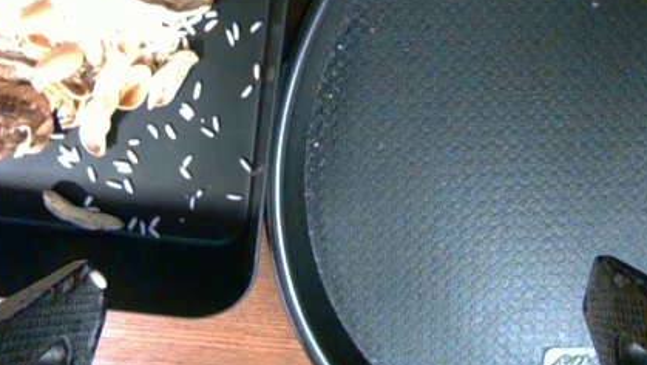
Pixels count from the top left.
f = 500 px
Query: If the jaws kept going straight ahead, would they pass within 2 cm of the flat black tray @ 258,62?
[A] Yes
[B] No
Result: [B] No
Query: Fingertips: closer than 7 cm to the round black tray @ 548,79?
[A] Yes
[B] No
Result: [B] No
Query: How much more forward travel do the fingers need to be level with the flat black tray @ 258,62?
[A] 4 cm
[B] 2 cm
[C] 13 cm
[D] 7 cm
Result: [C] 13 cm
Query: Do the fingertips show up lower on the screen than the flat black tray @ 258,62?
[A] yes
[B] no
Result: [A] yes
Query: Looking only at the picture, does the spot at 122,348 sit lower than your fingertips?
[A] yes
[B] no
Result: [A] yes
